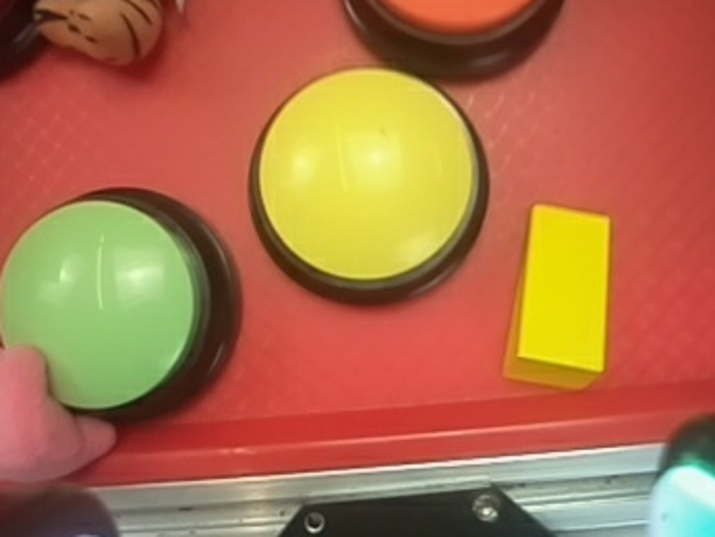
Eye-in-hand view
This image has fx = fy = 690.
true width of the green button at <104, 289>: 7 cm
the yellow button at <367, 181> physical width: 8 cm
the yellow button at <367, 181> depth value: 23 cm
